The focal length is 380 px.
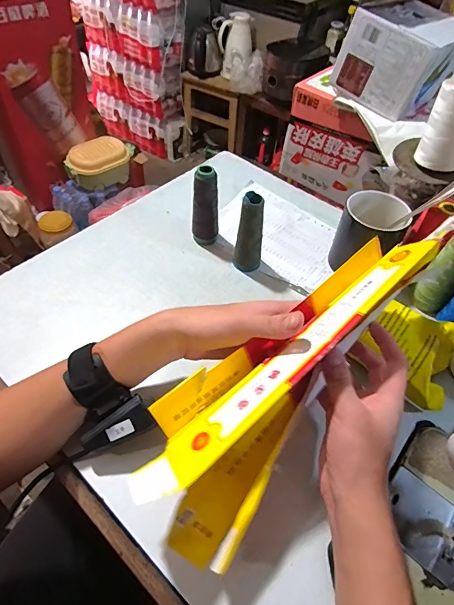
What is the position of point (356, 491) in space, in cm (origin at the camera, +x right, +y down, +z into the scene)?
(9.5, 14.0, 27.8)

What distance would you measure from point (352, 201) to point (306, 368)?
0.300 meters

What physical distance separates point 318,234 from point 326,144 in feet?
1.424

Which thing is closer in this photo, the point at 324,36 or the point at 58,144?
the point at 58,144

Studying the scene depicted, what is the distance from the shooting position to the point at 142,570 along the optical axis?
31.7cm

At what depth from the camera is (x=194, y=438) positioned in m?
0.290

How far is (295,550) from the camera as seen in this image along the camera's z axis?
12.66 inches

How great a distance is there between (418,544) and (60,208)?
60.32 inches

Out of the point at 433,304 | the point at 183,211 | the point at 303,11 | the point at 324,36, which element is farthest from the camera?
the point at 324,36

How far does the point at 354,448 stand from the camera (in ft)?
0.940

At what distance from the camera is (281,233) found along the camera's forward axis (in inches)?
22.64

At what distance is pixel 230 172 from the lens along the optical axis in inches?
27.40

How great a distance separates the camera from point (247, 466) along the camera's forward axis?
0.315 meters

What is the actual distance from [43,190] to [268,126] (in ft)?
3.531

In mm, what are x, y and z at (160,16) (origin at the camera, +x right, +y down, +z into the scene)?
(-299, -1295, 1708)

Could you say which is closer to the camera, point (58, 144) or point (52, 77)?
point (52, 77)

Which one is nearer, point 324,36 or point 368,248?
point 368,248

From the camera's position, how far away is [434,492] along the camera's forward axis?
1.160 feet

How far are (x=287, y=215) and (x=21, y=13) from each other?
3.784 ft

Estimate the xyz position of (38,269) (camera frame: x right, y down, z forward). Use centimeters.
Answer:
(-25.2, -4.4, 50.4)

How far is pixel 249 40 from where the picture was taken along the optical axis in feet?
6.114

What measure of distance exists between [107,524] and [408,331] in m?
0.355

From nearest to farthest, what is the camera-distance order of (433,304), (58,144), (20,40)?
1. (433,304)
2. (20,40)
3. (58,144)
